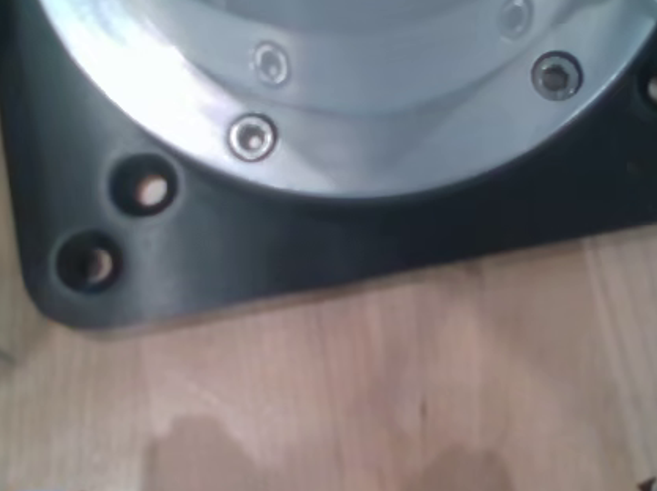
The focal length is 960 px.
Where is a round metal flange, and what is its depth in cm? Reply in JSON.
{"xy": [412, 107], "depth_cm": 13.6}
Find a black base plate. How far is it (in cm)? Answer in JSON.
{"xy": [632, 164], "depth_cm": 17.1}
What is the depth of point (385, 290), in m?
0.179
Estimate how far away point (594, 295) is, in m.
0.177
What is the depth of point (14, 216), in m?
0.179
